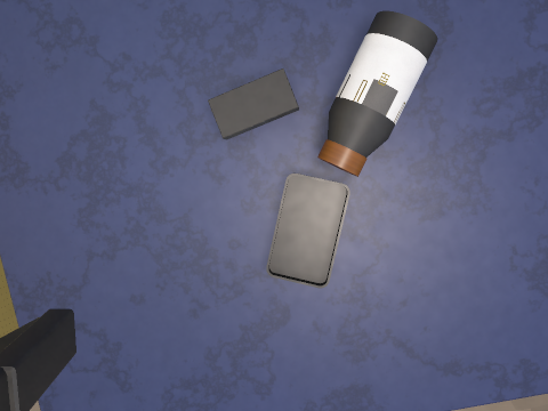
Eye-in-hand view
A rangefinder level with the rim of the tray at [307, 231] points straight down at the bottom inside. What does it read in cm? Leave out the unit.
0.8
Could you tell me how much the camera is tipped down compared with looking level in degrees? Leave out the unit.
85
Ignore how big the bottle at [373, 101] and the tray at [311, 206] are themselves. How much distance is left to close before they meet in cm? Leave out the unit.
0.8
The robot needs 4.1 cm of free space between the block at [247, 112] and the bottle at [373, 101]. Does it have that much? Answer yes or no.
No
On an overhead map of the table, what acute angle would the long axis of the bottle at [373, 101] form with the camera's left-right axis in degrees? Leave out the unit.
64
